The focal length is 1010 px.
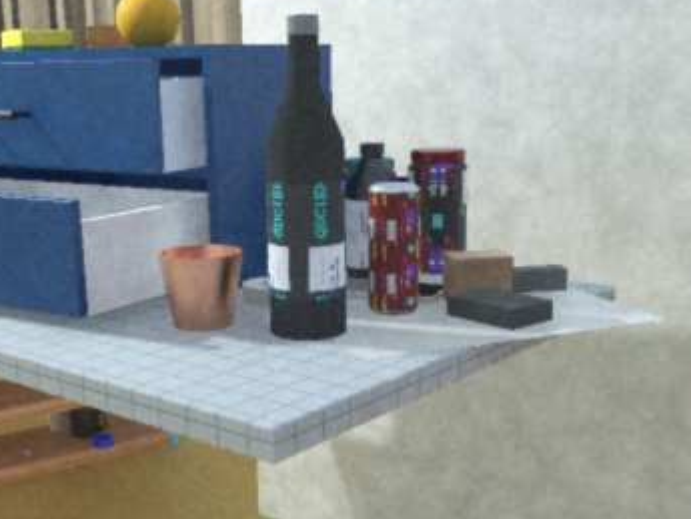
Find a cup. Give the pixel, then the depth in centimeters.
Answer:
(201, 285), 98.7 centimeters

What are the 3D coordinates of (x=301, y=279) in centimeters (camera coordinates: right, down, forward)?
(-4.2, 1.9, 95.4)

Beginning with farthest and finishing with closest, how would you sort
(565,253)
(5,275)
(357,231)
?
(565,253), (357,231), (5,275)

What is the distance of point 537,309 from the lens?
3.332 ft

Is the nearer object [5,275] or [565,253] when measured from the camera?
[5,275]

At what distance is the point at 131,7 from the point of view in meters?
1.309

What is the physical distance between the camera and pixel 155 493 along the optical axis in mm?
2236

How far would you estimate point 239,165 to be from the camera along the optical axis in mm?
1178

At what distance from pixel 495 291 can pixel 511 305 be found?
64mm

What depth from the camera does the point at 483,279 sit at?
109.4 centimetres

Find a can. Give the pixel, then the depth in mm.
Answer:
(393, 247), 1043 mm

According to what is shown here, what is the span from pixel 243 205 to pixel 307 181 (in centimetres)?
26.8

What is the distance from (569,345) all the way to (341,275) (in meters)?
0.748

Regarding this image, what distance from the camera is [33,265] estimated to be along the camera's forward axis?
1029 millimetres

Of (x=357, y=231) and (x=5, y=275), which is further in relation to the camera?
(x=357, y=231)

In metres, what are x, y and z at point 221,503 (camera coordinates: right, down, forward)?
(-0.273, 0.538, 2.182)

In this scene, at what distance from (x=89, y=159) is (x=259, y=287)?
243 millimetres

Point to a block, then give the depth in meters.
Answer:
[475, 271], 1.091 meters

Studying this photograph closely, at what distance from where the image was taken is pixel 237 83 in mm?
1162

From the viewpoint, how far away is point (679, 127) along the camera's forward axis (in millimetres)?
1460
